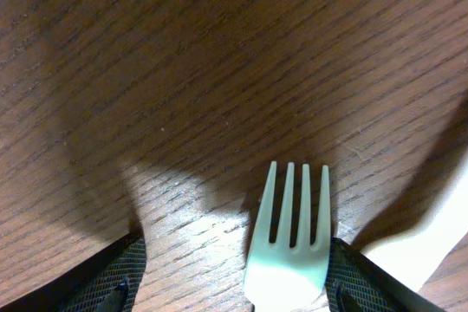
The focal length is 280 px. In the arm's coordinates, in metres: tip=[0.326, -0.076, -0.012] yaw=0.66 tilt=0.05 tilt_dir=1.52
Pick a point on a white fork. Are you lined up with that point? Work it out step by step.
White fork: pixel (285, 273)
Going straight down, the gripper lands at: (231, 253)
Error right in the picture: about 0.016 m
Error up in the picture: about 0.001 m
Picture right, in the arm's axes = (cos(yaw), sin(yaw)) = (cos(0.66), sin(0.66)) = (0.790, 0.613)
Picture up, in the arm's axes = (-sin(yaw), cos(yaw)) = (-0.613, 0.790)
Move = error right * picture right + error up * picture up = 0.016 * (0.790, 0.613) + 0.001 * (-0.613, 0.790) = (0.012, 0.011) m
Goal = tip + move = (0.326, -0.076) + (0.012, 0.011) = (0.338, -0.065) m
Distance to move = sqrt(0.012^2 + 0.011^2) = 0.016 m
Lined up (within 0.02 m)? 0.016 < 0.02, so yes
